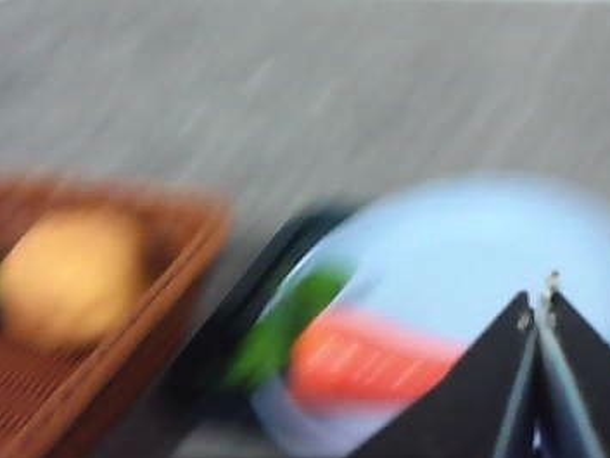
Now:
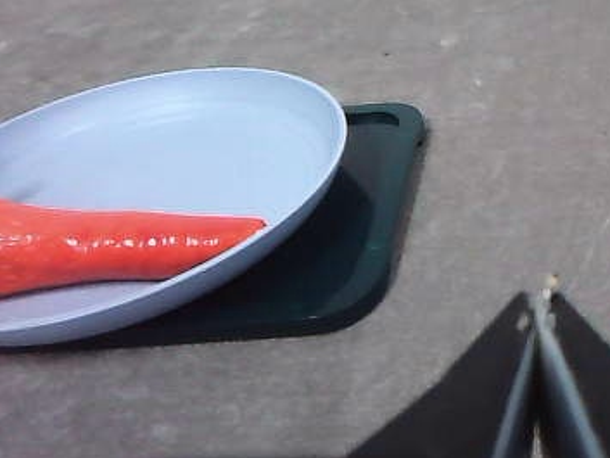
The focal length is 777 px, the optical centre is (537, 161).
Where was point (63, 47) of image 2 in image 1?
[375, 112]
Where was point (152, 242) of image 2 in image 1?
hidden
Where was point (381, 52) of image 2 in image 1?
out of view
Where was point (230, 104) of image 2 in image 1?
[530, 220]
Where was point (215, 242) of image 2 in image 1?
hidden
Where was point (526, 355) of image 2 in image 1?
on the gripper
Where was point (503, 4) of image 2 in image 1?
out of view
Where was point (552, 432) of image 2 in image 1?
on the gripper
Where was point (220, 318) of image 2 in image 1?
out of view
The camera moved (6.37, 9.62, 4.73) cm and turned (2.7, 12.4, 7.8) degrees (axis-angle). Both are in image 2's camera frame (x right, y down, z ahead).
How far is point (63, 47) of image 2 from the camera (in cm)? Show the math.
Match in image 1: (375, 112)
Lens distortion: small
Without the rotation = (375, 112) rotated by (-2.7, -12.4, -7.8) degrees = (186, 183)
Parallax in y = 183 - 47 = 136 px
Pixels from centre = 183 - 161 = 22 px
Depth = (focal length * move down - pixels from centre * move ahead) / parallax = (777 * 9.62 - 22 * 4.73) / 136 = (7474.74 - 104.06) / 136 = 7370.68 / 136 = 54.2 cm
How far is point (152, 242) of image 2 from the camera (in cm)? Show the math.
Match in image 1: hidden, so can't triangulate
Depth by eye ~ 30.0 cm
